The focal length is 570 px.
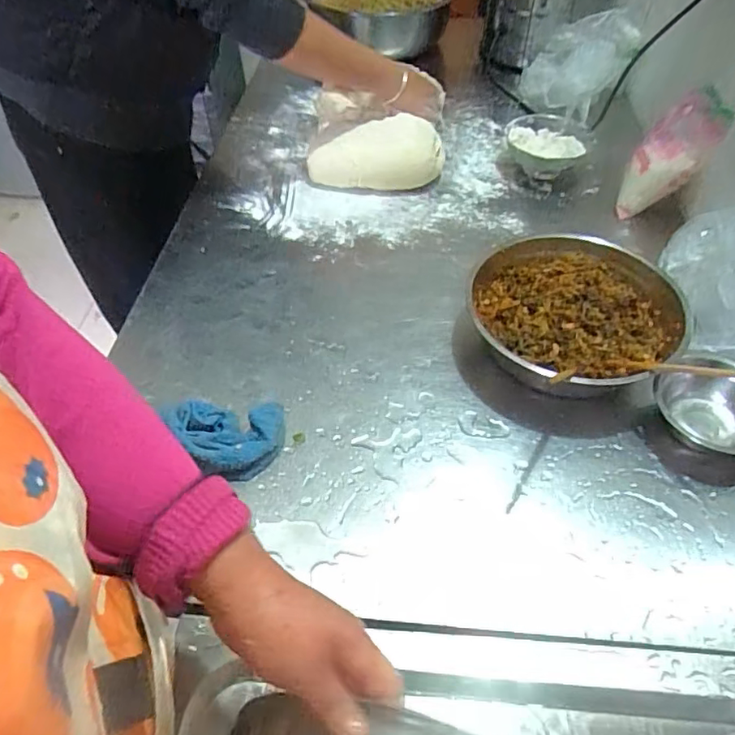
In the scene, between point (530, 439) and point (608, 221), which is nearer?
point (530, 439)

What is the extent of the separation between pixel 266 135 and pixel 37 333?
0.90 m

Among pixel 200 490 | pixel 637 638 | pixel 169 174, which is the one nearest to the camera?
pixel 200 490

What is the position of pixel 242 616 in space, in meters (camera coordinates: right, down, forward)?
(-0.074, 0.147, 0.335)

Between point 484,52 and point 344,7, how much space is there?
39.8 centimetres

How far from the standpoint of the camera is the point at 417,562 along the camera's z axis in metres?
0.55

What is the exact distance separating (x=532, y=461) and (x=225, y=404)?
357 mm

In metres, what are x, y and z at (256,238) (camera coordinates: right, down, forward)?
(-0.175, -0.204, 0.895)

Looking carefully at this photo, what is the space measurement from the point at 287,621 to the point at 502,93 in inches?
43.99

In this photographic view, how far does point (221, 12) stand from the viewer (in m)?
0.79

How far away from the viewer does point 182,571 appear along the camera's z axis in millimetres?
333

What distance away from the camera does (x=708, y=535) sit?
0.55 m

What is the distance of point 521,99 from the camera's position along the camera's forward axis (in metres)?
1.14

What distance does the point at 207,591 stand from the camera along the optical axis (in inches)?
13.22

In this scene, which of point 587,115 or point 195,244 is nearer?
point 195,244

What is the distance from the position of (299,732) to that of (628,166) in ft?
2.88

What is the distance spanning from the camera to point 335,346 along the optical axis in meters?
0.74

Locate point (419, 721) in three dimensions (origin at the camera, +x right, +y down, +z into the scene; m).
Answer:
(0.031, 0.211, 0.338)

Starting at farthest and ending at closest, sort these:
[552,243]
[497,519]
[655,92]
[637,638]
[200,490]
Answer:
[655,92] → [552,243] → [497,519] → [637,638] → [200,490]

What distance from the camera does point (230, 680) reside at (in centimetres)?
49.6

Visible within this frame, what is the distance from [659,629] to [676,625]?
1.7 cm

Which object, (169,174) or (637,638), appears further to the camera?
(169,174)

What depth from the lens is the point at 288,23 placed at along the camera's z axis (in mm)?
792
